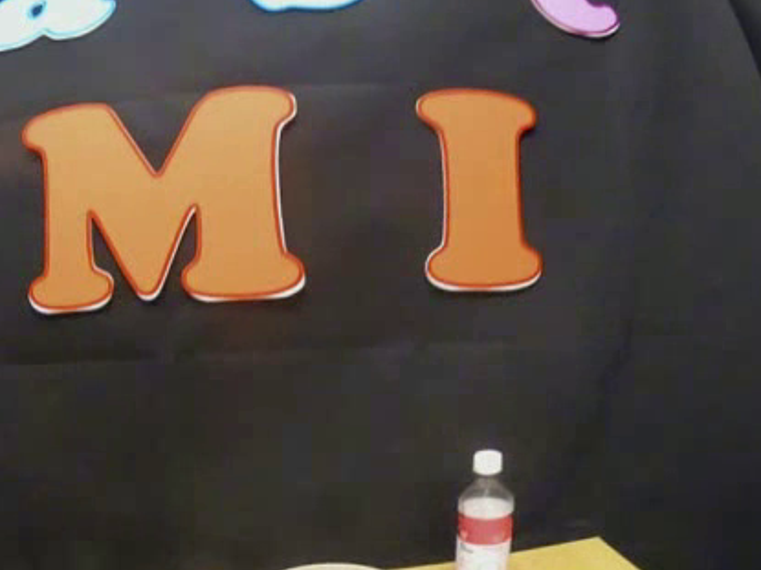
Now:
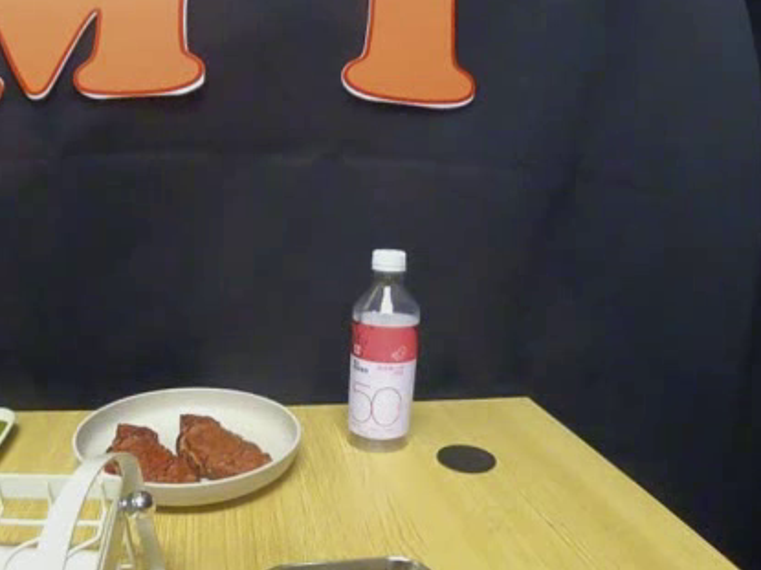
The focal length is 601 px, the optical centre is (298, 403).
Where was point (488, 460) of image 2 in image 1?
out of view
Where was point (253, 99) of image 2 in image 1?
[345, 291]
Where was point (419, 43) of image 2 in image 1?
[490, 223]
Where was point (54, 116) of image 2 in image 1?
[165, 314]
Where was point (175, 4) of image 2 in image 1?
[268, 199]
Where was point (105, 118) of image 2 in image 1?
[214, 316]
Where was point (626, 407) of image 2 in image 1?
[682, 530]
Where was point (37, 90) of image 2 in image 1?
[148, 290]
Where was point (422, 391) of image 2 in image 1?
[513, 551]
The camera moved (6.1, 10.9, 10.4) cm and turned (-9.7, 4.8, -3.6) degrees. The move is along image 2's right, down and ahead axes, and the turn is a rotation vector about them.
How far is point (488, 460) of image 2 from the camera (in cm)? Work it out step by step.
Match in image 1: out of view, so can't triangulate
Estimated depth: about 50.1 cm
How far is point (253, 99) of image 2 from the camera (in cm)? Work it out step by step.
Match in image 1: (345, 291)
Lens distortion: too large to triangulate
Estimated depth: about 55.0 cm
